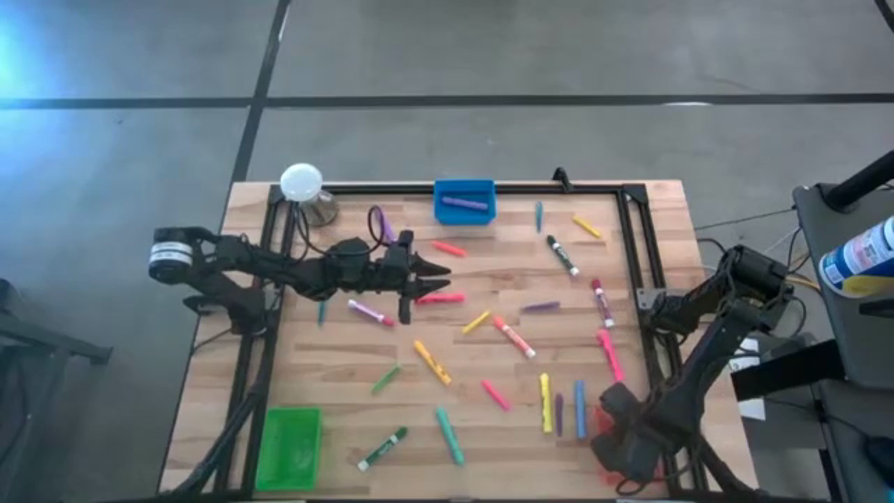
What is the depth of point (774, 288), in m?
0.652
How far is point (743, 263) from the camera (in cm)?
66.0
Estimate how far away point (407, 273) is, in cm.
86.0
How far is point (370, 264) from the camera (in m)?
0.855
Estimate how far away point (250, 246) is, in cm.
73.5
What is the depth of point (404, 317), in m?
0.817
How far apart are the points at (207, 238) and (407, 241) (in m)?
0.350
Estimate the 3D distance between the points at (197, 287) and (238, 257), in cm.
13.1
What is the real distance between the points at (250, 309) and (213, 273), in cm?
20.6
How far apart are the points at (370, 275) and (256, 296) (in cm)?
25.5
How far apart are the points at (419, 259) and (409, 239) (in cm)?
4.6
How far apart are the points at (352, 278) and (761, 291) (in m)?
0.661
